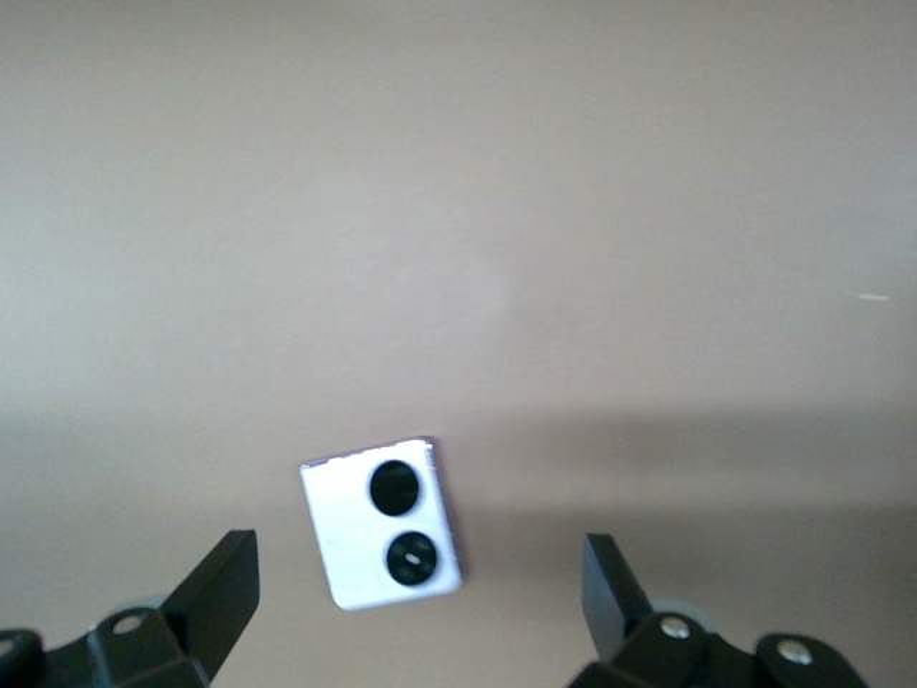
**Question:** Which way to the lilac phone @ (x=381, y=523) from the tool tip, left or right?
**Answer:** Left

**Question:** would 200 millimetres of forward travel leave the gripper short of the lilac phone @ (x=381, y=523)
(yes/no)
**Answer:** No

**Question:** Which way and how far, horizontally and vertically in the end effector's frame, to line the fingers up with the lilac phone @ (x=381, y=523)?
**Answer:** Left 33 millimetres / down 56 millimetres

